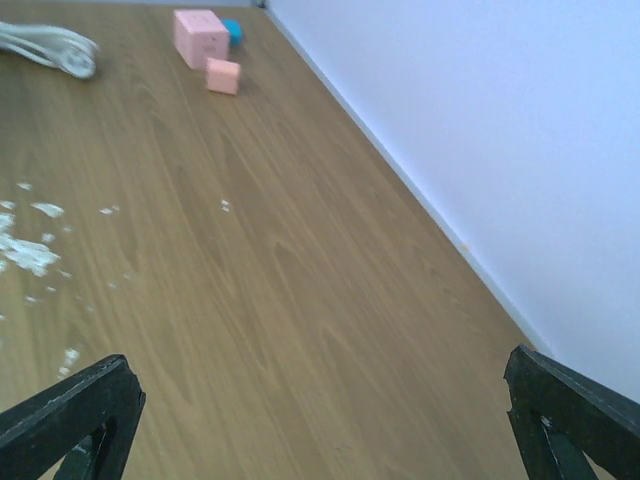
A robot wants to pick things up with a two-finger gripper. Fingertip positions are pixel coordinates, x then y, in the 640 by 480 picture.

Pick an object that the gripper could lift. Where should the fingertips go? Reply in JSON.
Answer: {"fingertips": [[197, 76], [246, 90]]}

